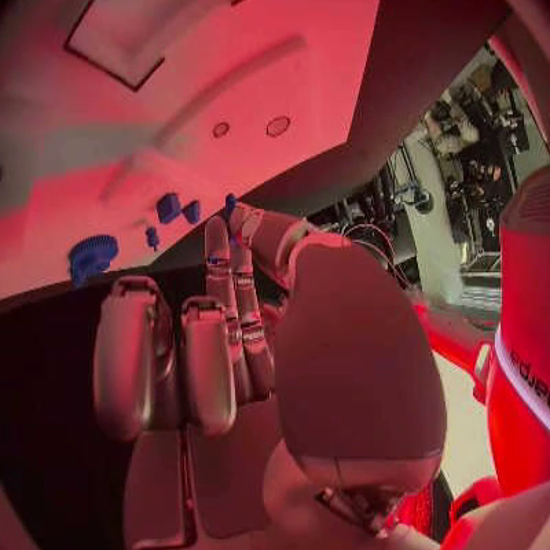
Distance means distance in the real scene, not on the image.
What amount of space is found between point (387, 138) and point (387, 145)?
35 millimetres

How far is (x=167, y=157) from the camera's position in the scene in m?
0.119

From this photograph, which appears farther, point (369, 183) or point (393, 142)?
point (369, 183)

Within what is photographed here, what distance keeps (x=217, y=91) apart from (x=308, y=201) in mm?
398

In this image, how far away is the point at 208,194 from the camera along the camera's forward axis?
20.7 cm

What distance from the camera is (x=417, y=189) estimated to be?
1.133 metres

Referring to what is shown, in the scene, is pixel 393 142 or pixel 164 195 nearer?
pixel 164 195

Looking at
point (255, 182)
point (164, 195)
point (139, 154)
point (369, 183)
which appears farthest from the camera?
point (369, 183)

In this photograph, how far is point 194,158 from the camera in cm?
13.7

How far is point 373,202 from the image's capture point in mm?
567

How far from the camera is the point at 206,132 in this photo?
118 millimetres

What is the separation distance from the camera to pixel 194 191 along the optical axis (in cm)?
18.3

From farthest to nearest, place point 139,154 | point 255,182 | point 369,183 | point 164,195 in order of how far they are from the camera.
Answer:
point 369,183, point 255,182, point 164,195, point 139,154

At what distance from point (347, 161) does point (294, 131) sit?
182mm

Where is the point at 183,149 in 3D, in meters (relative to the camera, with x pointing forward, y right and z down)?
(0.121, -0.070, -0.078)

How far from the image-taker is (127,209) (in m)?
0.145

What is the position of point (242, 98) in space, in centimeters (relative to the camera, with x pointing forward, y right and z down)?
(10.4, -2.2, -9.6)

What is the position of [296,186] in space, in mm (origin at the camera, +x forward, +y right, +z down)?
(326, 38, -131)

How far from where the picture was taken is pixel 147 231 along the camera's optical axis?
0.603 feet

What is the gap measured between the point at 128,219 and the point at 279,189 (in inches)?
9.13

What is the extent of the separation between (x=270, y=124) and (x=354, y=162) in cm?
25.0

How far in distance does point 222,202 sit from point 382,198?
538 millimetres
